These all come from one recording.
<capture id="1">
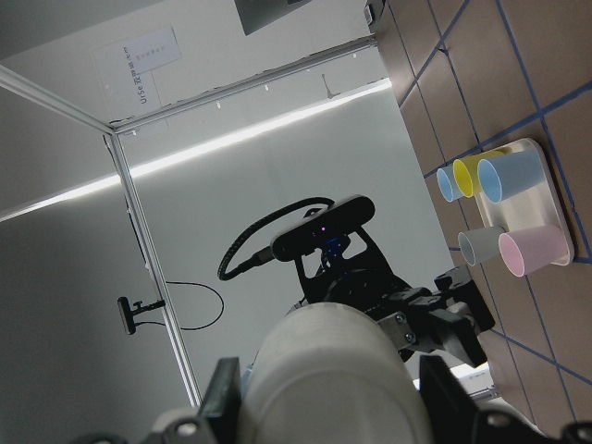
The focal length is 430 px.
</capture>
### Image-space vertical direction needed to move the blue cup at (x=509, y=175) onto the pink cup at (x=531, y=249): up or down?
Down.

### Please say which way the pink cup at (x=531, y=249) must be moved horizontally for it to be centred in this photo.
Left.

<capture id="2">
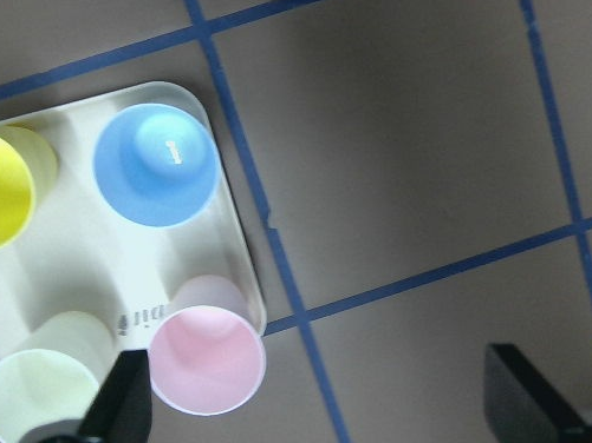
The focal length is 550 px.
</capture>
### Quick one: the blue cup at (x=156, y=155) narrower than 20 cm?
Yes.

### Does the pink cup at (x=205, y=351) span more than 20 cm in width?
No.

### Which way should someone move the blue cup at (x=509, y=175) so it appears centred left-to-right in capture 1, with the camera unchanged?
Left.

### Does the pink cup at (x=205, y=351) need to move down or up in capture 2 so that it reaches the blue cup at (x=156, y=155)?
Up.

